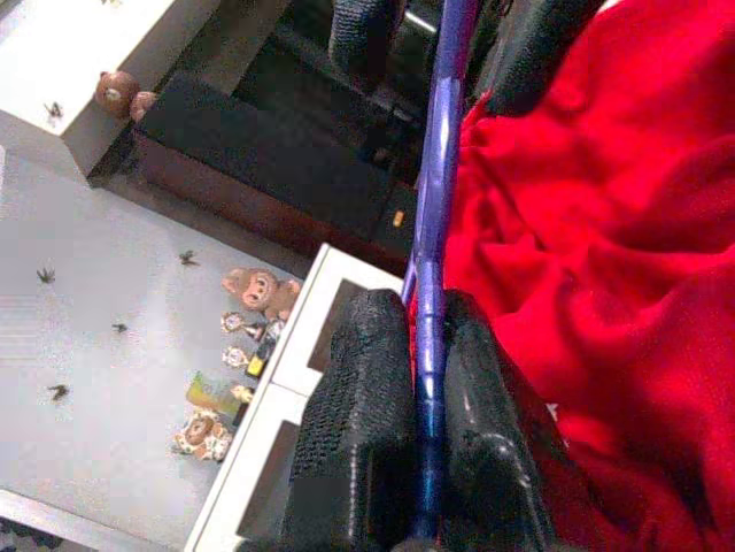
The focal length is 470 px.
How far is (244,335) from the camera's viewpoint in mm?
1374

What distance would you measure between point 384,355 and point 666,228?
12.6 centimetres

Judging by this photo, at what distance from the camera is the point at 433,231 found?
0.270 feet

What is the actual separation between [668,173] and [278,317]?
1276 millimetres

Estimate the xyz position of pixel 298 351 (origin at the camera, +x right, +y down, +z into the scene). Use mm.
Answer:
(-164, 169, 1044)

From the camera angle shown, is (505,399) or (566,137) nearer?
(505,399)

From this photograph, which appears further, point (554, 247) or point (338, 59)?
point (554, 247)

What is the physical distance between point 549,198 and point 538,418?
0.509ft

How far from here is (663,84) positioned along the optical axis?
15.9 cm

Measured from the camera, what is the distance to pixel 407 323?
3.13 inches

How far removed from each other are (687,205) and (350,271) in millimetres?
1002

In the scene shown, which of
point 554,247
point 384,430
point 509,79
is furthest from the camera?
point 554,247

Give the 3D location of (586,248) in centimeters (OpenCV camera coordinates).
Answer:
(8.1, -1.0, 17.6)

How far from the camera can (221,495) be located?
0.917 meters

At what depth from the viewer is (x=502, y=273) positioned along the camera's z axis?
0.628 feet

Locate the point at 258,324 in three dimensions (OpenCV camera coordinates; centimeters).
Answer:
(-32.5, 14.2, 134.5)

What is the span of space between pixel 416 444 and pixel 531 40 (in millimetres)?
98

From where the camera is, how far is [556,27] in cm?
10.8

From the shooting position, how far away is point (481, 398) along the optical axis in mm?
63

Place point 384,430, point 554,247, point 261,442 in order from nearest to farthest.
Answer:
point 384,430 → point 554,247 → point 261,442

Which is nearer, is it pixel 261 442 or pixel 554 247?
pixel 554 247

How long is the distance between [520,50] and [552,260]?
8.9 cm

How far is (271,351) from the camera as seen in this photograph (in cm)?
106.4
